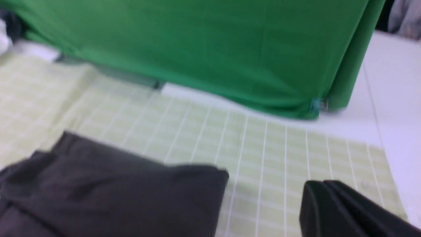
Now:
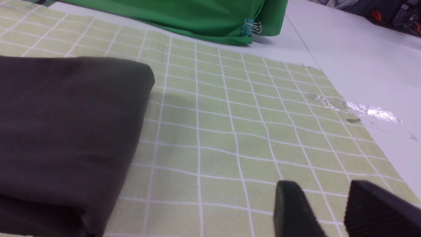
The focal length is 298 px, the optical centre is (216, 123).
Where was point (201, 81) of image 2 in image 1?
[266, 168]
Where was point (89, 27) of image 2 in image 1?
[187, 111]
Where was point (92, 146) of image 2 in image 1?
out of view
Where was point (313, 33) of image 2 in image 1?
[388, 94]
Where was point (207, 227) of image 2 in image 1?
out of view
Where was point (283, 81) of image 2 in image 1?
[340, 165]
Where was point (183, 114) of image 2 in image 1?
[248, 205]
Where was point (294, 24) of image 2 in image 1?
[370, 84]
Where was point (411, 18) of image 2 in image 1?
out of view
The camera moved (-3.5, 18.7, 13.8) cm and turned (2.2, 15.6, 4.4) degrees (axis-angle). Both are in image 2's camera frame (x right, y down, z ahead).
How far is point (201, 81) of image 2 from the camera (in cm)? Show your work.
In image 1: (266, 168)
Lens distortion: small
Corrected for the turn = (266, 168) rotated by (-2.2, -15.6, -4.4) degrees = (188, 178)
Parallax in y = 178 - 81 = 97 px
Pixels from centre = 178 - 123 = 55 px
Depth = (focal length * move down - pixels from centre * move ahead) / parallax = (298 * 18.7 - 55 * 13.8) / 97 = (5572.6 - 759) / 97 = 4813.6 / 97 = 49.6 cm
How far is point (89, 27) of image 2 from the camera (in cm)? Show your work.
In image 1: (187, 111)
Lens distortion: small
Corrected for the turn = (187, 111) rotated by (-2.2, -15.6, -4.4) degrees = (100, 128)
Parallax in y = 128 - 27 = 101 px
Pixels from centre = 128 - 123 = 5 px
Depth = (focal length * move down - pixels from centre * move ahead) / parallax = (298 * 18.7 - 5 * 13.8) / 101 = (5572.6 - 69) / 101 = 5503.6 / 101 = 54.5 cm
